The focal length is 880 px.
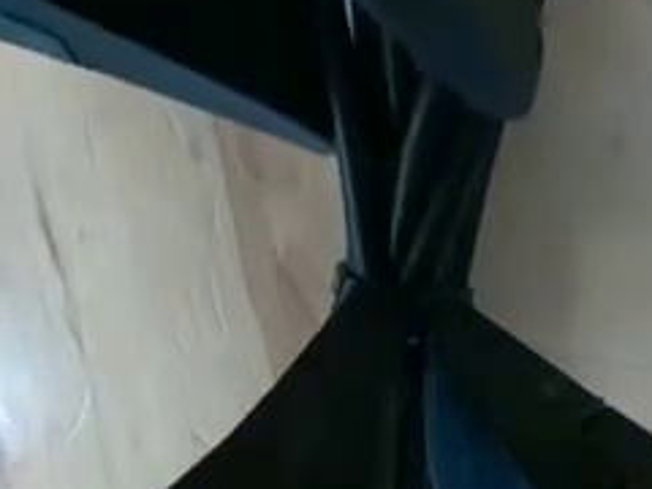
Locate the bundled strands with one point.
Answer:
[400,234]

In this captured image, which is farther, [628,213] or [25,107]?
[25,107]

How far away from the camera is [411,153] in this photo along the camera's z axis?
0.358 ft

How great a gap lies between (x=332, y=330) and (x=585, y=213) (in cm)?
4.4

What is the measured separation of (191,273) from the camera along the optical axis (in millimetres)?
143

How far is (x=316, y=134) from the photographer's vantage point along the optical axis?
112mm

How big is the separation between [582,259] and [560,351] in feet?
0.043

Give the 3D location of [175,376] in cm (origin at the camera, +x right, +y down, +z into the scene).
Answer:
(-2.5, 2.1, 14.6)

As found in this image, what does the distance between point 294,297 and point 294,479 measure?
0.073 meters

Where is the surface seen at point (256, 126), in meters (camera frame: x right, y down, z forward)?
(-0.009, -0.015, 0.111)

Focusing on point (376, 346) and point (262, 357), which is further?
point (262, 357)

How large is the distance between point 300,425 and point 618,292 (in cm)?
6.2

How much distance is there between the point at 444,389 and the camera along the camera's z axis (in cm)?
8.9

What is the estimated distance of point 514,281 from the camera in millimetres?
123

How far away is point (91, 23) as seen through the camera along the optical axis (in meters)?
0.092

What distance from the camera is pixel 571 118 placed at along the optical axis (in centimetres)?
11.8

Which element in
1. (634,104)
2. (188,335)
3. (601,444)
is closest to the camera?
(601,444)

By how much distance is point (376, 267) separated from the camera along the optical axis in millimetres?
111
